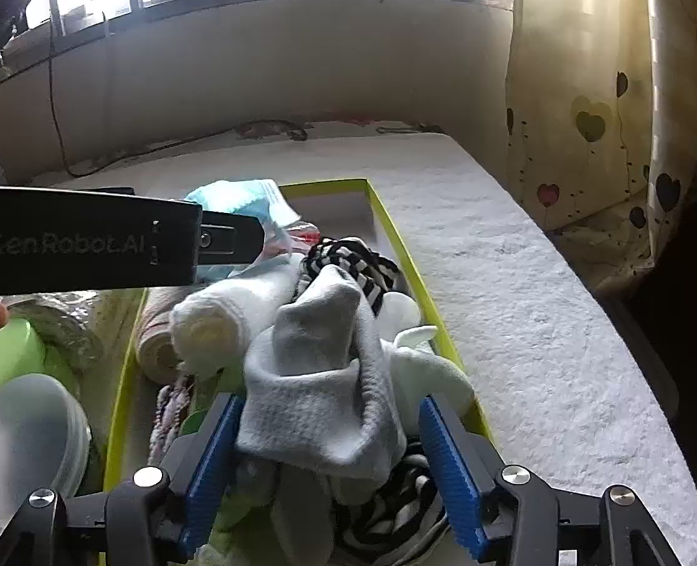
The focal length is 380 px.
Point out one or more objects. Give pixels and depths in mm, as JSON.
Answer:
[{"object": "pale grey sock", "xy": [324, 385], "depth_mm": 99}]

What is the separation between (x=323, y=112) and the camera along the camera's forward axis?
1.743ft

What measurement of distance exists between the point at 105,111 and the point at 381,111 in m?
0.427

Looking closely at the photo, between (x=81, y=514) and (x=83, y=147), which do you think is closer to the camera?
(x=81, y=514)

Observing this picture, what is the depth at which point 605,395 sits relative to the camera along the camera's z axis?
0.178 meters

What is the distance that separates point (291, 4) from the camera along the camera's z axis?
428 mm

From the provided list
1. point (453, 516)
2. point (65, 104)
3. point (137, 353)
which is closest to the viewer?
point (453, 516)

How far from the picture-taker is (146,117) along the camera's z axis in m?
0.486

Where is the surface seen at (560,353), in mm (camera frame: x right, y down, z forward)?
(128, 40, 202)

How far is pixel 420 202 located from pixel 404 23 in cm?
33.0

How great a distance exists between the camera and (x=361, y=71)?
499mm

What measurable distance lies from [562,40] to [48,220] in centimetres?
62.6

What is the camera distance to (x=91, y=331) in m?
0.169

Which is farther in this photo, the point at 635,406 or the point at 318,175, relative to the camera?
the point at 318,175

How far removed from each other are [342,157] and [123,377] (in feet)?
1.093

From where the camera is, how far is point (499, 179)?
583 mm

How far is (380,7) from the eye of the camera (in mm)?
443

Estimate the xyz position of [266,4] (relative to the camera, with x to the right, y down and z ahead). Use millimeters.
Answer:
(-107, -390, 422)
